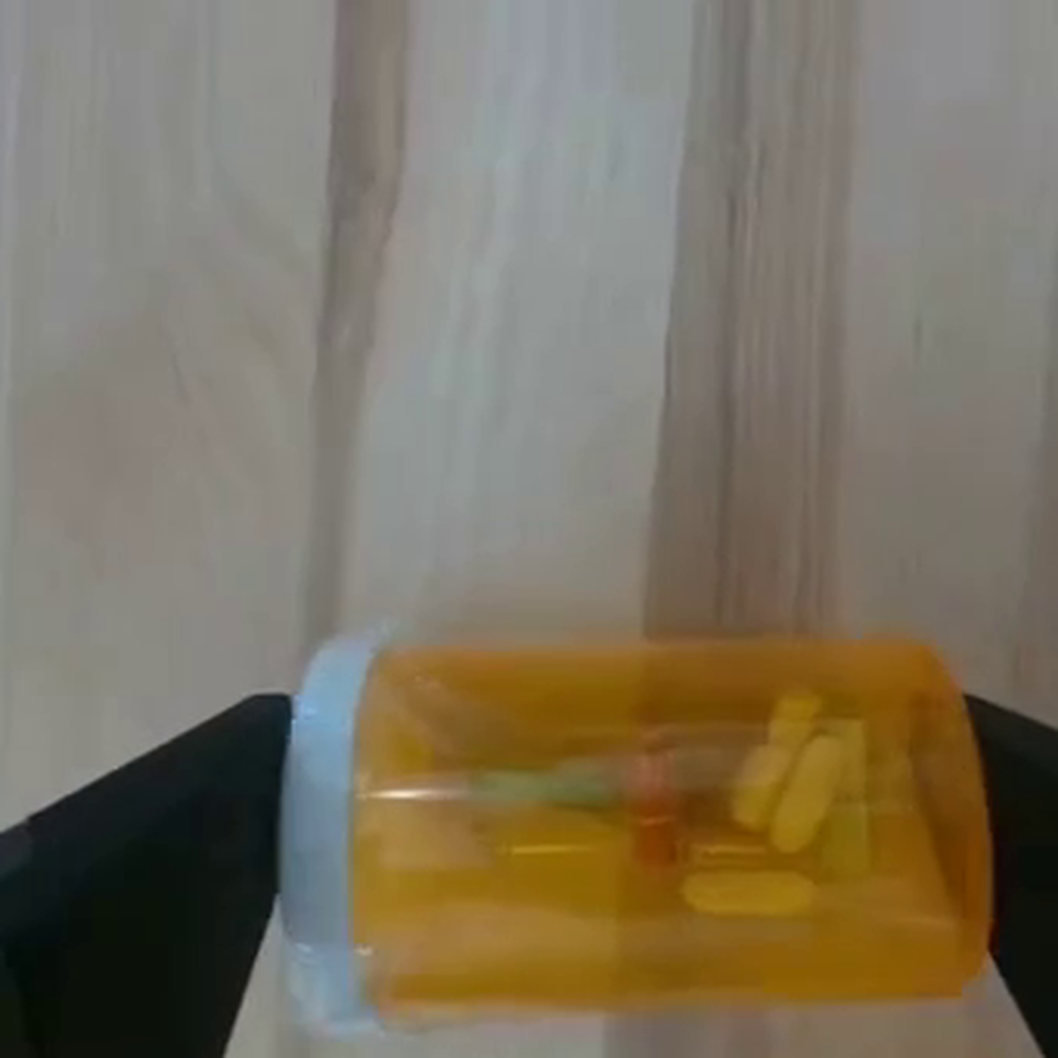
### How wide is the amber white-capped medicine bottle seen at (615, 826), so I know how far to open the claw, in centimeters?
3.8 cm.

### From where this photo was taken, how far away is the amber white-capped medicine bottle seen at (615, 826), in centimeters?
9.8 cm.

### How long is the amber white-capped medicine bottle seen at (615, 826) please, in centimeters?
6.8 cm.

